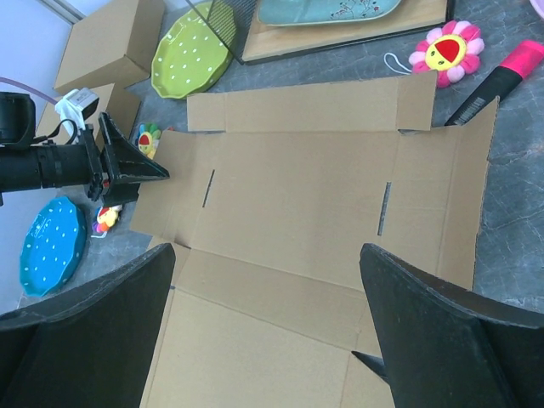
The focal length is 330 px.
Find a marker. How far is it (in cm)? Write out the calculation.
Location: (503, 80)
Opposite edges: (486, 77), (505, 97)
Apparent size = √((505 − 486)² + (97 − 77)²) = 28 px
True size ≈ 2.6 cm
Depth = focal length × true size / apparent size = 330 × 2.6 / 28 = 30.6 cm
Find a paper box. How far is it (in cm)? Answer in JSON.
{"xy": [274, 201], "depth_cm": 42.6}
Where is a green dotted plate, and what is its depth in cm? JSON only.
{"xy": [191, 59], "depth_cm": 59.4}
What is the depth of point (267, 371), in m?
0.367
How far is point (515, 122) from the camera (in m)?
0.314
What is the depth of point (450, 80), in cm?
34.7
